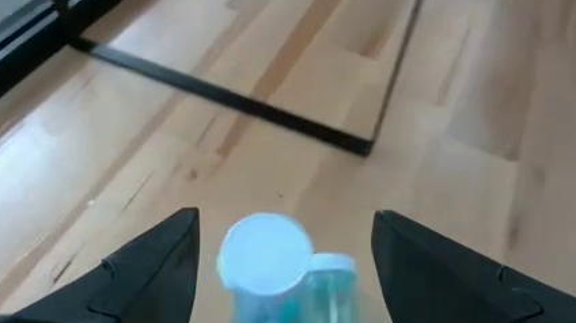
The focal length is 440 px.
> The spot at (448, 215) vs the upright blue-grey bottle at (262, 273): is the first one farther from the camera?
yes
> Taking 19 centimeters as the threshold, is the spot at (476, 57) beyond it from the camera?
yes
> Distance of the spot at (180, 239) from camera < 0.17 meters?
yes
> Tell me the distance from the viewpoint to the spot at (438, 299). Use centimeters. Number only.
8.0
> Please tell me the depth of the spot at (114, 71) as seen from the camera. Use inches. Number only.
10.2
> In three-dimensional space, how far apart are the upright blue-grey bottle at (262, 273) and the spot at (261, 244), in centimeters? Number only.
0.8
